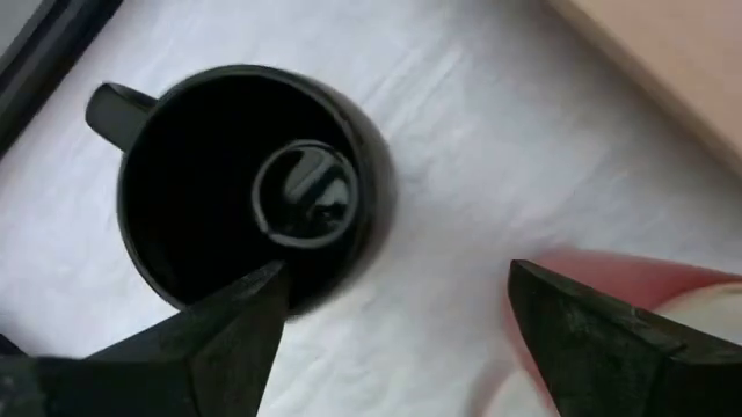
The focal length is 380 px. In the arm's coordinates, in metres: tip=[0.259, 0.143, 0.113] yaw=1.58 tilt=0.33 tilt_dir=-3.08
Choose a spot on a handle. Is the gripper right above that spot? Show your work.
Handle: pixel (119, 105)
Going straight down, the gripper lands at: (395, 238)
Offset right in the image ≈ -0.113 m
Offset up in the image ≈ 0.062 m
Image right, in the arm's axes = (cos(yaw), sin(yaw)) = (cos(1.58), sin(1.58)) = (-0.009, 1.000)
Image up, in the arm's axes = (-sin(yaw), cos(yaw)) = (-1.000, -0.009)
Move = offset right × image right + offset up × image up = -0.113 × (-0.009, 1.000) + 0.062 × (-1.000, -0.009) = (-0.061, -0.114) m
Goal = tip + move = (0.259, 0.143) + (-0.061, -0.114) = (0.198, 0.029) m
Length of the move = √((-0.061)² + (-0.114)²) = 0.129 m
Lined up (within 0.02 m)? 0.129 ≥ 0.02, so no
